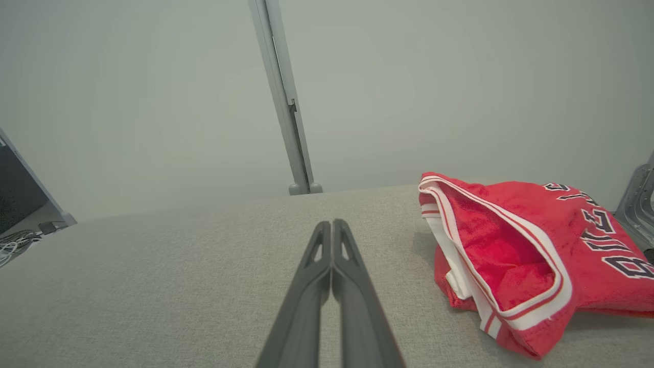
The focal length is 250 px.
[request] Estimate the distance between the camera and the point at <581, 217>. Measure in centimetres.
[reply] 22.7 cm
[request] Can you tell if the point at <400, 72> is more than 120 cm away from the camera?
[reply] No
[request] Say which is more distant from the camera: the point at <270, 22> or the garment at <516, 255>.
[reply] The point at <270, 22>
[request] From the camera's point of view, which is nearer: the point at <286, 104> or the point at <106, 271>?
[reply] The point at <106, 271>
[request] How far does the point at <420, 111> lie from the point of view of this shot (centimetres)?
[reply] 68.1 cm
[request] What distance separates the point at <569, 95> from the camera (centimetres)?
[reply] 61.2 cm
